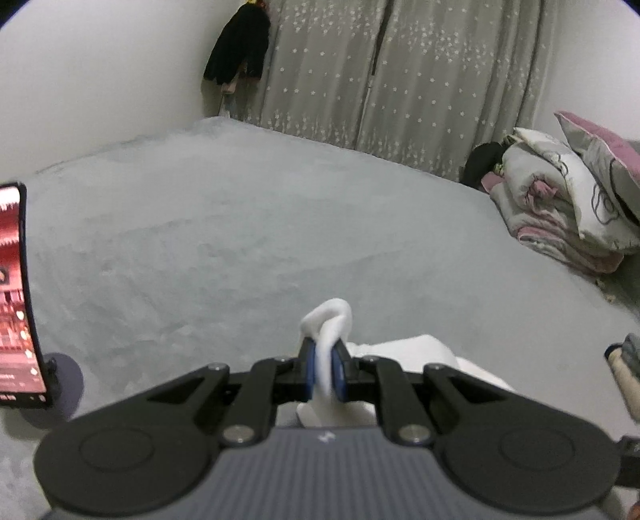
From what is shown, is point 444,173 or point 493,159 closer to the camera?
point 493,159

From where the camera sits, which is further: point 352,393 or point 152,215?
point 152,215

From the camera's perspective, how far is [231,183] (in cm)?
67.2

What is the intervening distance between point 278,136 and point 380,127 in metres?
1.166

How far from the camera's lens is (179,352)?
0.257m

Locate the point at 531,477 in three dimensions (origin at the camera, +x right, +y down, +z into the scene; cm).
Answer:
(3.9, 3.9, 3.6)

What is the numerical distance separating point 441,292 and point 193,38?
7.991 ft

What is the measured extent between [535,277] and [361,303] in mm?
542

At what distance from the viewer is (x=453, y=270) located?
1.748 feet

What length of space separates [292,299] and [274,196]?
355 mm

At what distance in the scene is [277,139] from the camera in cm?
126.5

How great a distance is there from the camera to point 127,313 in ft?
0.903

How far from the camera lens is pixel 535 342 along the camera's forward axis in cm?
39.2

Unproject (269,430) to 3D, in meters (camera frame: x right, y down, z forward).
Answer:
(-0.013, 0.036, 0.062)

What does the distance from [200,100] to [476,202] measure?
228.7cm

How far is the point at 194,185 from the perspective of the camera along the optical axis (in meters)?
0.621

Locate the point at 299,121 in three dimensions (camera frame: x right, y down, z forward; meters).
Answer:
(-0.229, -1.303, 2.276)

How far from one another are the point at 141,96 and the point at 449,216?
1.949 metres

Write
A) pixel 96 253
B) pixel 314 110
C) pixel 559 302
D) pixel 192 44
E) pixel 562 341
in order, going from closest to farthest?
pixel 96 253, pixel 562 341, pixel 559 302, pixel 192 44, pixel 314 110

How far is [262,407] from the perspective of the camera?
0.071 meters

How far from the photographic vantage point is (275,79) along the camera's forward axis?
83.71 inches

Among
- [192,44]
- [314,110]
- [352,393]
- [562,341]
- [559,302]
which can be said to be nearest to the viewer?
[352,393]
